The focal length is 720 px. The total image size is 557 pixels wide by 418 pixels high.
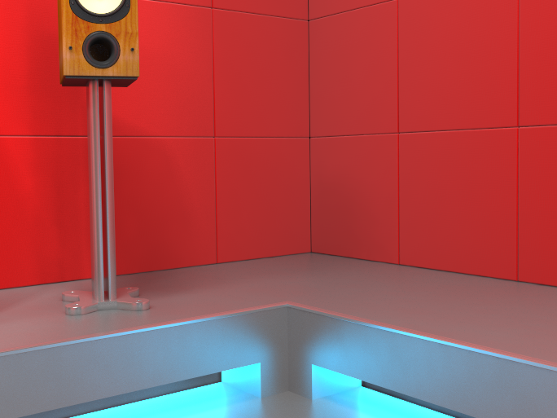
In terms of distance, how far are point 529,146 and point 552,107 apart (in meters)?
0.14

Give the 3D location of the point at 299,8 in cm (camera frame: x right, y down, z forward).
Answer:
(9, -85, 306)

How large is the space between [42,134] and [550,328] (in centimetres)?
165

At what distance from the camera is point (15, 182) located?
7.63ft

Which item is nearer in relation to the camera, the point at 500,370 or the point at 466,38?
the point at 500,370

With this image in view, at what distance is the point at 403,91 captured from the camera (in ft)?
8.93

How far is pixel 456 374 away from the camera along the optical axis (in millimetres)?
1618

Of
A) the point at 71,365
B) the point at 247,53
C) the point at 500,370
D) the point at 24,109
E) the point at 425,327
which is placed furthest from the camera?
the point at 247,53

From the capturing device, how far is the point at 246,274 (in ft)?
8.52

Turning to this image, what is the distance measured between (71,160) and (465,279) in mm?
1391

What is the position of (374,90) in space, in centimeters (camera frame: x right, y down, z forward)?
(37, -46, 283)

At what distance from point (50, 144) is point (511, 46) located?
5.08 ft

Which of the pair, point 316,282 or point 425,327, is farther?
point 316,282

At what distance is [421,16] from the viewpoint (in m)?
2.64

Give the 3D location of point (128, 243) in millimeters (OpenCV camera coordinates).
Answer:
(-547, 124, 2602)

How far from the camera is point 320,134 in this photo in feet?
10.1

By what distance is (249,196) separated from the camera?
2942 millimetres

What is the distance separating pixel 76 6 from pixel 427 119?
1330 mm

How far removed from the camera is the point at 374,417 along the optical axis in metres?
1.86

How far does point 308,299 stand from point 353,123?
1033 millimetres

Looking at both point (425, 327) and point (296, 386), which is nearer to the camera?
point (425, 327)

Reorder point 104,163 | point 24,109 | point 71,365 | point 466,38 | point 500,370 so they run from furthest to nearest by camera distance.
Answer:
point 466,38 > point 24,109 > point 104,163 > point 71,365 > point 500,370

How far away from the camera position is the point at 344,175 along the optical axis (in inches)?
118
